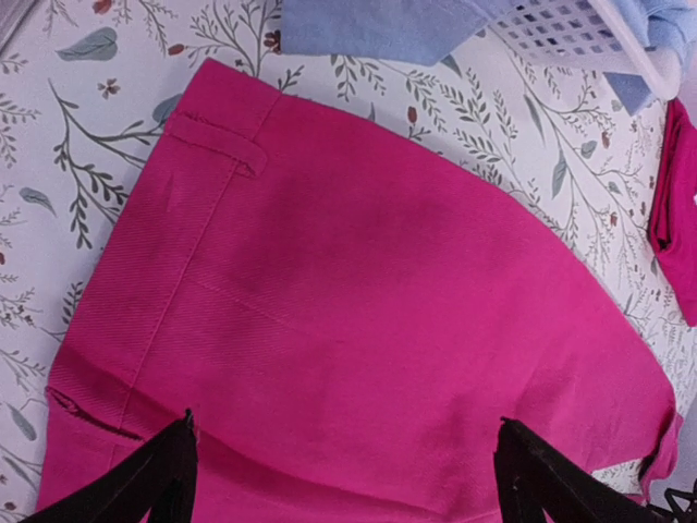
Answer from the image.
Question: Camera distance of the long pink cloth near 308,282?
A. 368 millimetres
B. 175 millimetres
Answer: B.

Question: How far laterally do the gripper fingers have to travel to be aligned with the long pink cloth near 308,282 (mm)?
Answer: 18 millimetres to the left

